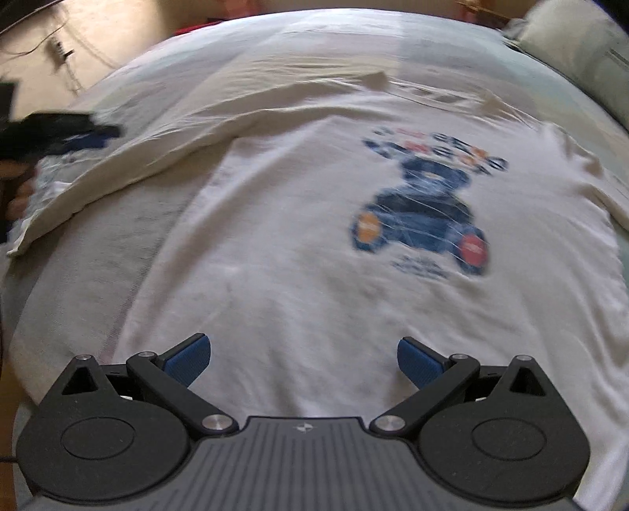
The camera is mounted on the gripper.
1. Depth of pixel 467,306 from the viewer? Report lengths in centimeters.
Maybe 16.5 cm.
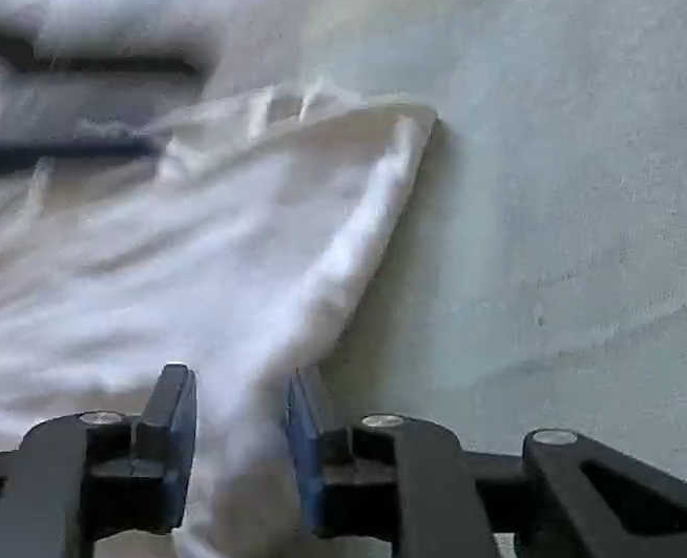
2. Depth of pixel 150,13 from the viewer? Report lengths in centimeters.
Maybe 45.0 cm.
